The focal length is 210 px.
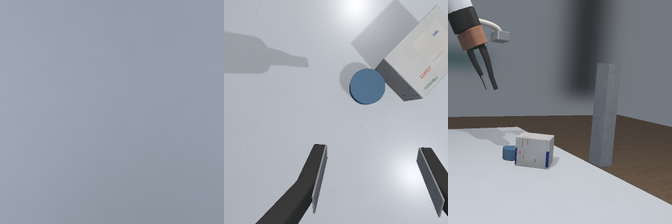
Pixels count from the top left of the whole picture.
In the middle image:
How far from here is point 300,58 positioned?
12.18 inches

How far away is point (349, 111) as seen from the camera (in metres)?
0.308

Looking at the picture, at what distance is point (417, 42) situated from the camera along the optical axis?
230 mm

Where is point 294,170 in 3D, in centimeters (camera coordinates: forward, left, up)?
(31.1, 5.9, -8.4)

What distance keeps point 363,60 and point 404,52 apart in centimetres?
8.5

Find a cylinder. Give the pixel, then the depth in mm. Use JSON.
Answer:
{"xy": [367, 86], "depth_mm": 276}

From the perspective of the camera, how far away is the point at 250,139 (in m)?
0.312

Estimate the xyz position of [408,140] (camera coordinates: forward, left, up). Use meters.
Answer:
(0.305, -0.108, -0.042)

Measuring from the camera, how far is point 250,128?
312 millimetres

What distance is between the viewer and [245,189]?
1.027ft

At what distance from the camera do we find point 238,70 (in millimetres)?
312

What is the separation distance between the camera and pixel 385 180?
30.7 centimetres

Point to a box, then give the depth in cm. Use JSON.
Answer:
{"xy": [424, 56], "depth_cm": 23.0}
